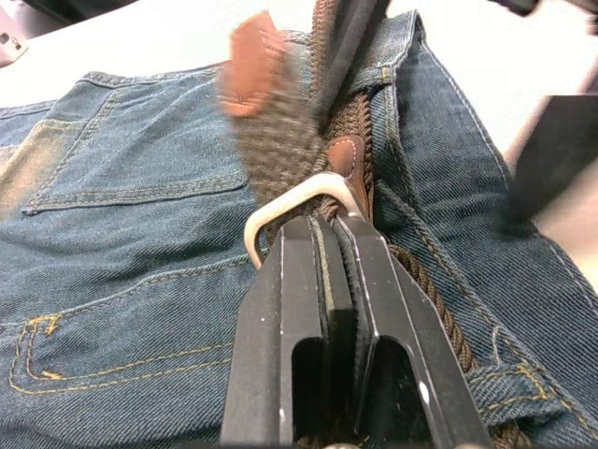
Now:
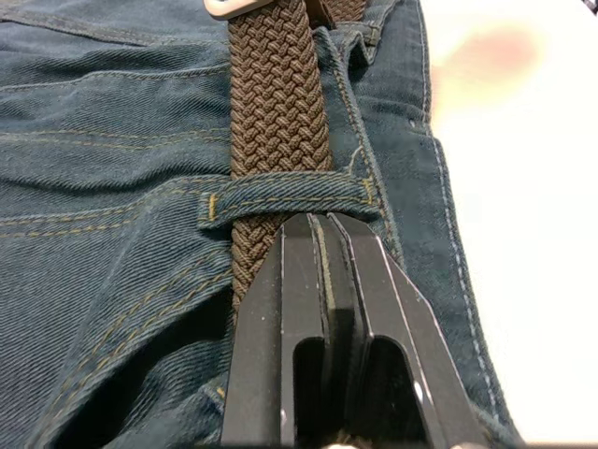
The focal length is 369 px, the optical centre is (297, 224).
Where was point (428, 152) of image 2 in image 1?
[550, 260]
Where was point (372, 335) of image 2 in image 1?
on the gripper
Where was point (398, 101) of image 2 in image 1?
[480, 200]
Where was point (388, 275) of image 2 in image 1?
on the gripper
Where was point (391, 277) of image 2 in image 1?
on the gripper
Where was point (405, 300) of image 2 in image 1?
on the gripper
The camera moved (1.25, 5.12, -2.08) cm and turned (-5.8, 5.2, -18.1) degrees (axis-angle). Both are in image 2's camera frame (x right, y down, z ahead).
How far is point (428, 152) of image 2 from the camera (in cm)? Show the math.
In image 1: (550, 260)
Lens distortion: small
Without the rotation = (550, 260) rotated by (5.8, -5.2, 18.1) degrees = (485, 289)
Parallax in y = 289 - 152 = 137 px
Pixels from centre = 289 - 224 = 65 px
Depth = (focal length * move down - pixels from centre * move ahead) / parallax = (369 * 5.12 - 65 * (-2.08)) / 137 = (1889.28 - (-135.2)) / 137 = 2024.48 / 137 = 14.8 cm
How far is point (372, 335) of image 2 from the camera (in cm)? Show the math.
In image 1: it moves with the camera, so can't triangulate
Depth ≈ 5.6 cm
